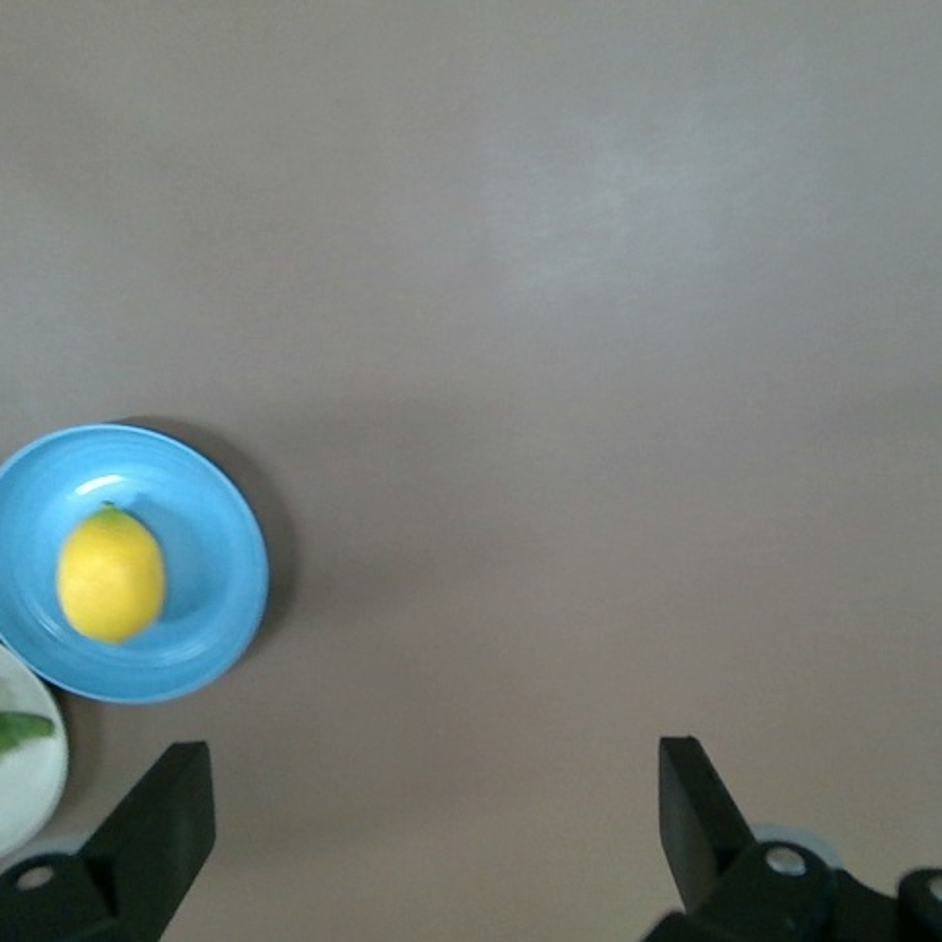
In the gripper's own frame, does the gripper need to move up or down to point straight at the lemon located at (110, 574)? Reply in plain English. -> In gripper coordinates, pointing straight at the lemon located at (110, 574) requires the gripper to move down.
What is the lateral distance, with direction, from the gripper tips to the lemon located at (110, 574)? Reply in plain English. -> 22.2 cm left to line up with the lemon located at (110, 574).
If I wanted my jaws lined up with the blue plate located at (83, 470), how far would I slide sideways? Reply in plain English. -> Looks like 26.3 cm left.
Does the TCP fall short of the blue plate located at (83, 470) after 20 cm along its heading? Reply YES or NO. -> YES
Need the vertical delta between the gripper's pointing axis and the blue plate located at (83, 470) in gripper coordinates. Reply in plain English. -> 2.1 cm up relative to the gripper axis.
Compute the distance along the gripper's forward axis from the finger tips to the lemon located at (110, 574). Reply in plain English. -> Roughly 30.8 cm.
